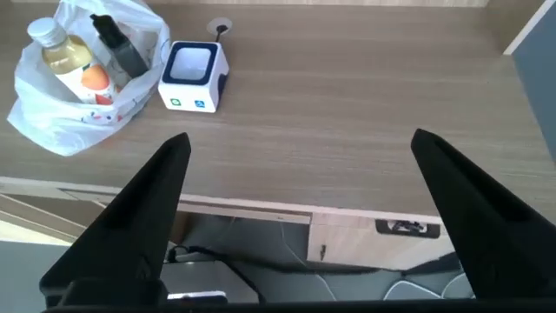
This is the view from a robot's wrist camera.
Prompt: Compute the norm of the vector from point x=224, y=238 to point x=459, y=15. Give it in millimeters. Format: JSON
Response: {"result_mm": 958}

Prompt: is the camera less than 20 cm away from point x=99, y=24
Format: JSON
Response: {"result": false}

